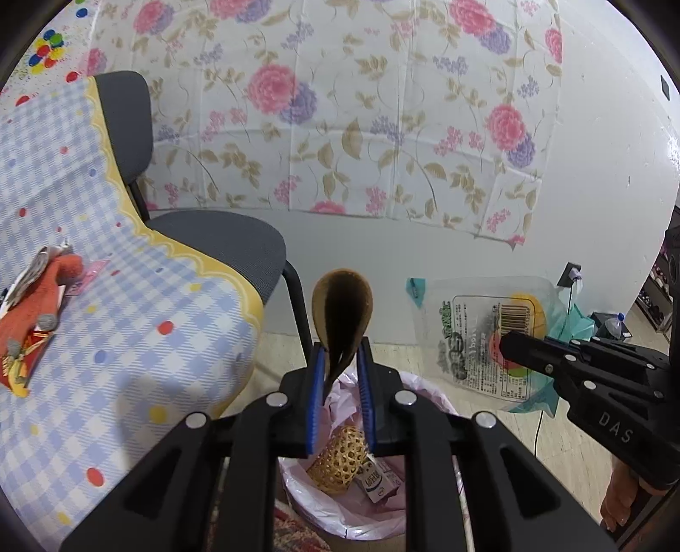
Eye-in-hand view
The distance separating the grey chair at <212, 237> and the blue checked cloth at <127, 331> is roughly 0.176 m.
The camera is separated from the spot at <465, 186> by 0.501 m.
In this image, the depth of the small carton at <376, 482> is roughly 0.414 m.
Out of the floral sheet at <382, 106> and the grey chair at <212, 237>, closest to the camera is the grey chair.
The estimated depth of the blue checked cloth at <127, 331> from the camera is 0.177 m.
From the viewpoint of this photo, the spot at <214, 390> is 0.198 m away.
The picture puts the spot at <133, 408> at a depth of 0.134 m.
Seen from the camera, the spot at <252, 123> lies at a depth of 0.442 m.
